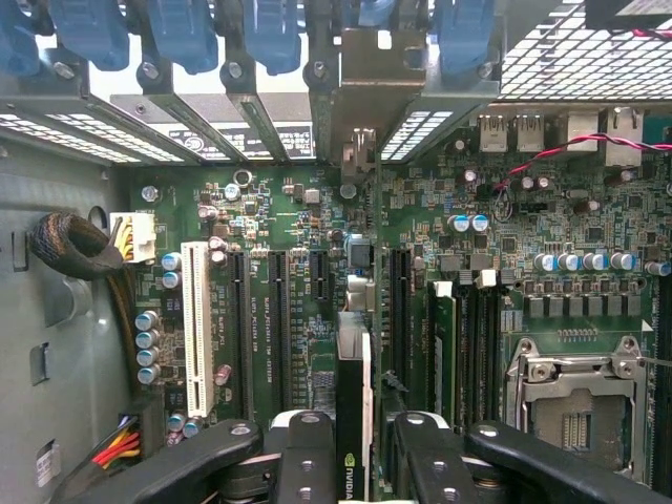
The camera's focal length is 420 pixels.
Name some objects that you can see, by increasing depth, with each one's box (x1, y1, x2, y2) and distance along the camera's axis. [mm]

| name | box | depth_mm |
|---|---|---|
| blue plastic latch | [147, 0, 218, 75] | 86 |
| blue plastic latch | [49, 0, 129, 71] | 87 |
| blue plastic latch | [244, 0, 301, 76] | 87 |
| blue plastic latch | [434, 0, 495, 78] | 87 |
| white expansion slot | [181, 242, 214, 417] | 202 |
| silver cylindrical capacitor | [135, 329, 160, 349] | 207 |
| silver cylindrical capacitor | [138, 364, 161, 385] | 207 |
| silver cylindrical capacitor | [136, 346, 159, 368] | 207 |
| silver cylindrical capacitor | [134, 311, 159, 331] | 207 |
| silver cylindrical capacitor | [166, 413, 187, 433] | 209 |
| silver cylindrical capacitor | [214, 364, 232, 386] | 210 |
| silver cylindrical capacitor | [183, 417, 204, 438] | 210 |
| silver cylindrical capacitor | [558, 253, 580, 271] | 210 |
| silver cylindrical capacitor | [583, 253, 606, 271] | 211 |
| black expansion slot | [390, 249, 412, 386] | 211 |
| silver cylindrical capacitor | [610, 253, 635, 271] | 212 |
| black expansion slot | [228, 252, 254, 420] | 212 |
| black expansion slot | [268, 251, 293, 415] | 214 |
| silver cylindrical capacitor | [645, 261, 672, 276] | 214 |

